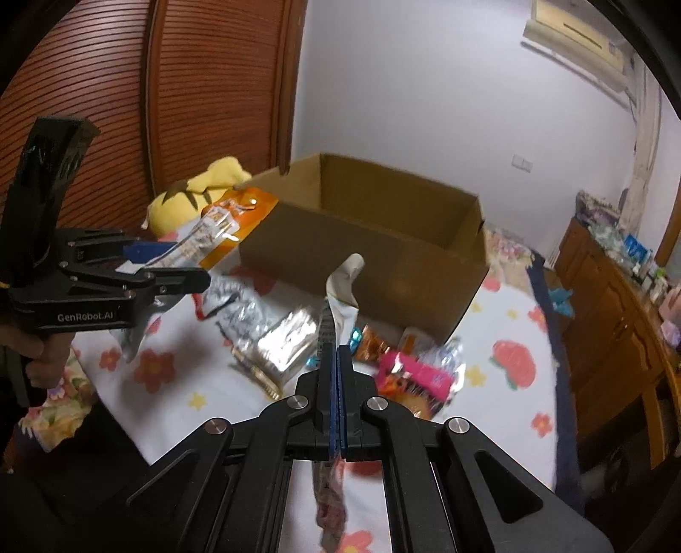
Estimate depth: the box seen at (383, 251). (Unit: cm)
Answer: 24.9 cm
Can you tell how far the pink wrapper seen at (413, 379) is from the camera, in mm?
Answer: 226 mm
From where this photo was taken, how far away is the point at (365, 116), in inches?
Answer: 70.4 in
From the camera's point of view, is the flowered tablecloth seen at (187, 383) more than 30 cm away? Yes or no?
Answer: no
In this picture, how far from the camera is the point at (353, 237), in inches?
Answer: 10.0 in
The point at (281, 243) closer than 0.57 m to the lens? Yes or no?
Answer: yes
